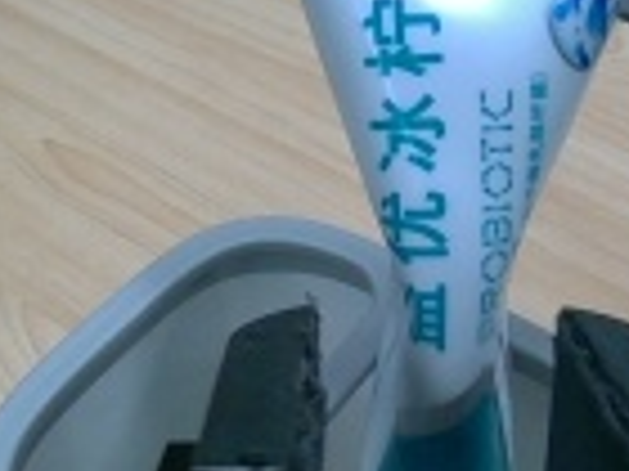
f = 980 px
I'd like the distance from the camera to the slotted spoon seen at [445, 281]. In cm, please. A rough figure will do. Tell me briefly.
I'd need a view that shows the slotted spoon, and this one doesn't.

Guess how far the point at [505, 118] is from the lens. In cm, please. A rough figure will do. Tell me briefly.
Roughly 8cm.

